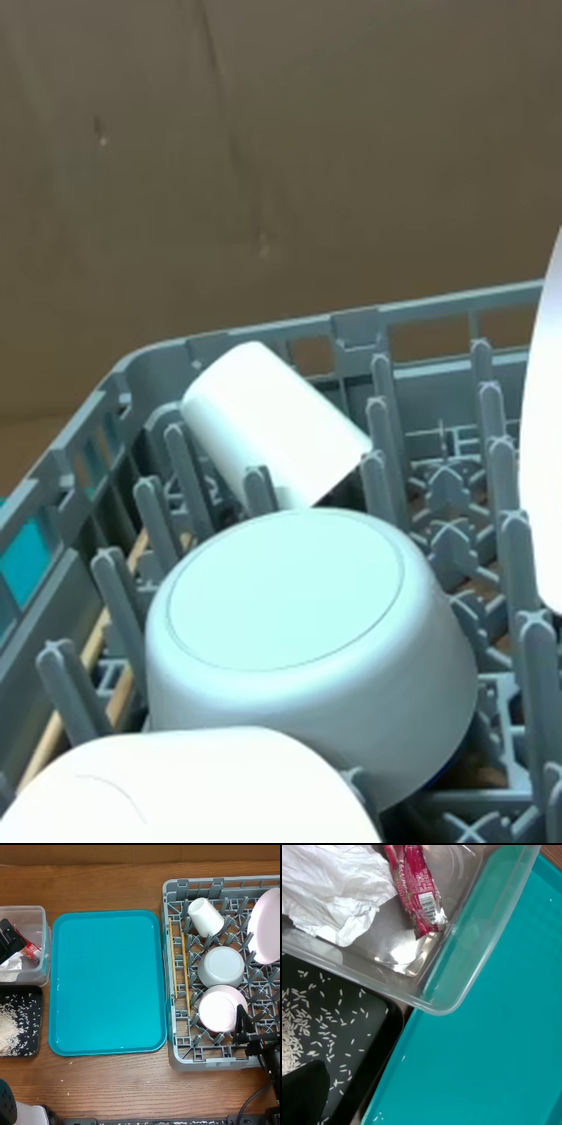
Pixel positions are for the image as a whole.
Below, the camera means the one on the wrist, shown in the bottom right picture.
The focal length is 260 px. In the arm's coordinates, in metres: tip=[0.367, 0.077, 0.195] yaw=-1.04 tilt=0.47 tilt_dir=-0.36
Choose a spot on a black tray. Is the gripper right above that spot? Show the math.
Black tray: pixel (368, 1023)
Spot straight below the gripper: (384, 986)
Gap right in the image ≈ -0.019 m
Gap up in the image ≈ -0.039 m
Image right, in the arm's axes = (cos(yaw), sin(yaw)) = (cos(-1.04), sin(-1.04)) = (0.506, -0.862)
Image up, in the arm's axes = (-sin(yaw), cos(yaw)) = (0.862, 0.506)
Move = gap right × image right + gap up × image up = -0.019 × (0.506, -0.862) + (-0.039) × (0.862, 0.506) = (-0.043, -0.003) m
Target = tip + move = (0.367, 0.077) + (-0.043, -0.003) = (0.324, 0.074) m
Distance to move = √((-0.043)² + (-0.003)²) = 0.043 m
Lined up (within 0.02 m)? 0.043 ≥ 0.02, so no
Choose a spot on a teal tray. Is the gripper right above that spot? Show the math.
Teal tray: pixel (514, 1015)
Spot straight below the gripper: (384, 986)
Gap right in the image ≈ 0.170 m
Gap up in the image ≈ -0.050 m
Image right, in the arm's axes = (cos(yaw), sin(yaw)) = (cos(-1.04), sin(-1.04)) = (0.506, -0.862)
Image up, in the arm's axes = (-sin(yaw), cos(yaw)) = (0.862, 0.506)
Move = gap right × image right + gap up × image up = 0.170 × (0.506, -0.862) + (-0.050) × (0.862, 0.506) = (0.043, -0.172) m
Target = tip + move = (0.367, 0.077) + (0.043, -0.172) = (0.410, -0.095) m
Distance to move = √(0.043² + (-0.172)²) = 0.177 m
Lined up (within 0.02 m)? 0.177 ≥ 0.02, so no
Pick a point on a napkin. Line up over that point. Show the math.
Napkin: pixel (301, 881)
Spot straight below the gripper: (384, 986)
Gap right in the image ≈ -0.065 m
Gap up in the image ≈ 0.094 m
Image right, in the arm's axes = (cos(yaw), sin(yaw)) = (cos(-1.04), sin(-1.04)) = (0.506, -0.862)
Image up, in the arm's axes = (-sin(yaw), cos(yaw)) = (0.862, 0.506)
Move = gap right × image right + gap up × image up = -0.065 × (0.506, -0.862) + 0.094 × (0.862, 0.506) = (0.048, 0.104) m
Target = tip + move = (0.367, 0.077) + (0.048, 0.104) = (0.415, 0.181) m
Distance to move = √(0.048² + 0.104²) = 0.115 m
Lined up already (within 0.02 m)? 0.115 ≥ 0.02, so no
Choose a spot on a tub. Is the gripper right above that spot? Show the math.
Tub: pixel (459, 975)
Spot straight below the gripper: (384, 986)
Gap right in the image ≈ 0.051 m
Gap up in the image ≈ 0.020 m
Image right, in the arm's axes = (cos(yaw), sin(yaw)) = (cos(-1.04), sin(-1.04)) = (0.506, -0.862)
Image up, in the arm's axes = (-sin(yaw), cos(yaw)) = (0.862, 0.506)
Move = gap right × image right + gap up × image up = 0.051 × (0.506, -0.862) + 0.020 × (0.862, 0.506) = (0.043, -0.034) m
Target = tip + move = (0.367, 0.077) + (0.043, -0.034) = (0.410, 0.043) m
Distance to move = √(0.043² + (-0.034)²) = 0.055 m
Lined up (within 0.02 m)? 0.055 ≥ 0.02, so no
